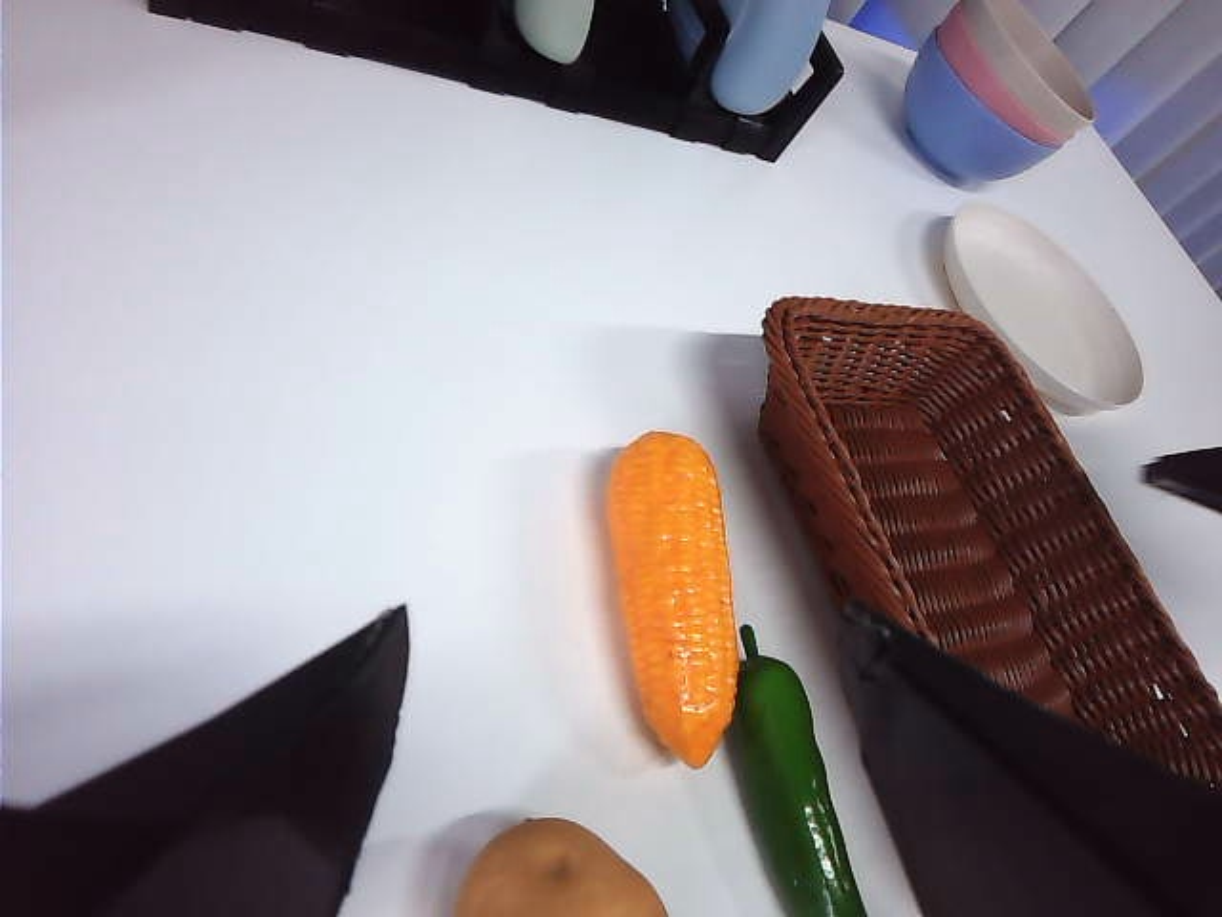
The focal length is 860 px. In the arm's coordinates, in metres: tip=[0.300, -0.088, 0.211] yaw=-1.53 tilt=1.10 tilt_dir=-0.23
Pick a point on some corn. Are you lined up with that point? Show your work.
Corn: pixel (674, 591)
Going straight down, the gripper lands at: (346, 892)
Error right in the image ≈ 0.089 m
Error up in the image ≈ 0.100 m
Image right, in the arm's axes = (cos(yaw), sin(yaw)) = (cos(-1.53), sin(-1.53)) = (0.041, -0.999)
Image up, in the arm's axes = (-sin(yaw), cos(yaw)) = (0.999, 0.041)
Move = error right × image right + error up × image up = 0.089 × (0.041, -0.999) + 0.100 × (0.999, 0.041) = (0.104, -0.085) m
Target = tip + move = (0.300, -0.088) + (0.104, -0.085) = (0.404, -0.173) m
Distance to move = √(0.104² + (-0.085)²) = 0.134 m
Lined up (within 0.02 m)? 0.134 ≥ 0.02, so no
